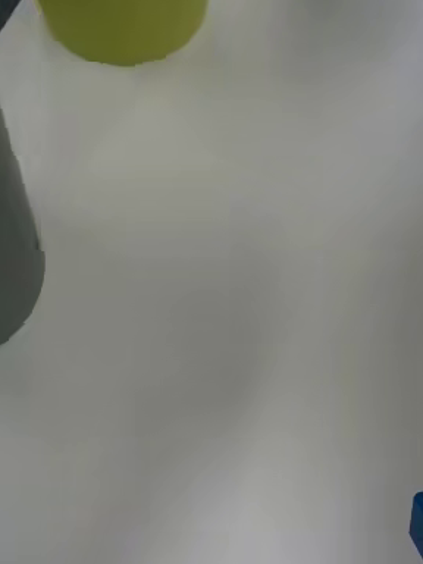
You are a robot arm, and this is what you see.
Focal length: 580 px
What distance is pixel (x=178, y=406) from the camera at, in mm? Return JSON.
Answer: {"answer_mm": 425}
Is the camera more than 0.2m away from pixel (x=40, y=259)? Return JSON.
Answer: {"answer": true}
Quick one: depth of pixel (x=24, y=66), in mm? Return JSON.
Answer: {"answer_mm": 553}
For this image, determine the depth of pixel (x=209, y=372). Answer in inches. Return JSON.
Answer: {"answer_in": 17.2}
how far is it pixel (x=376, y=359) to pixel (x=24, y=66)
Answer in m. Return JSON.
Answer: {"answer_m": 0.411}
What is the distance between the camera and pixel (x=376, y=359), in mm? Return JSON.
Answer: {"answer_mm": 447}
